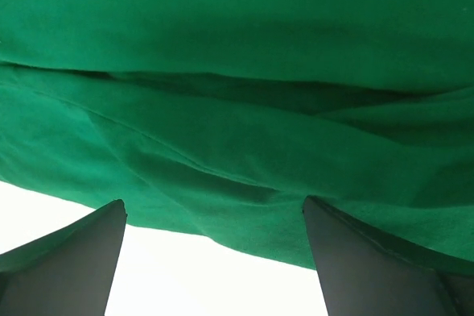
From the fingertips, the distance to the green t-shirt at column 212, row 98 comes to 4.8 cm.
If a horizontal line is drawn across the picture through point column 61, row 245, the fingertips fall above it.
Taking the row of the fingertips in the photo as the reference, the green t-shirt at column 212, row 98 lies above it.
